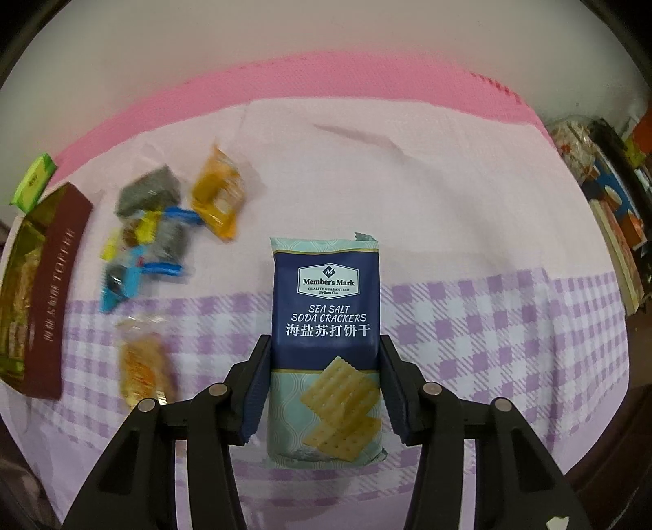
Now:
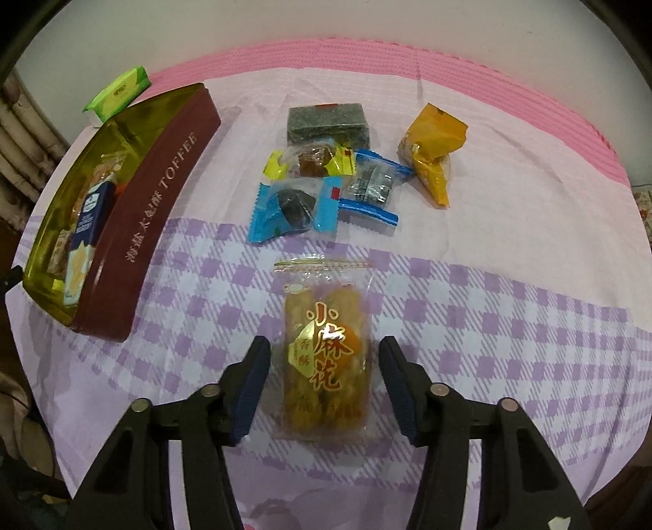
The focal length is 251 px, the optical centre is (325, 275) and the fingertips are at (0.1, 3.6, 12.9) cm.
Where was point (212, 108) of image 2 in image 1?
[81, 198]
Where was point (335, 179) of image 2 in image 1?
[138, 249]
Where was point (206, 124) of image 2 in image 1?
[79, 215]
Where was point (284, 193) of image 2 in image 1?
[110, 272]
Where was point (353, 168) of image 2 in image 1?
[154, 233]
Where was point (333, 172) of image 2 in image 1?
[141, 241]
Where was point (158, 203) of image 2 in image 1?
[56, 293]
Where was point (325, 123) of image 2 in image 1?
[137, 198]
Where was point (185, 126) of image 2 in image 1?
[62, 224]
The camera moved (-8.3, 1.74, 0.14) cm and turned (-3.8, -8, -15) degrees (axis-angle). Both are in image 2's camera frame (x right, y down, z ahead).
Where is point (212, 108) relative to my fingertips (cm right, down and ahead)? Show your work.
In image 1: (81, 198)
Lens distortion: too large to triangulate
Estimated depth ~ 19.4 cm
Right of the camera ~ -11.5 cm
Down from the camera ~ -17.0 cm
Offset = (right, down, depth) - fingertips = (-11.5, -17.0, 19.4) - (0.1, 3.6, 12.9) = (-11.6, -20.6, 6.5) cm
Would closing now pinch that exact spot? no
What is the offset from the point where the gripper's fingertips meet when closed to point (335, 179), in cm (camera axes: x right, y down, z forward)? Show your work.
In image 1: (138, 249)
Lens distortion: too large to triangulate
Estimated depth ~ 15.4 cm
Right of the camera ~ 0.7 cm
Down from the camera ~ -6.2 cm
Offset = (right, down, depth) - fingertips = (0.7, -6.2, 15.4) - (0.1, 3.6, 12.9) = (0.6, -9.8, 2.5) cm
Would closing now pinch that exact spot? no
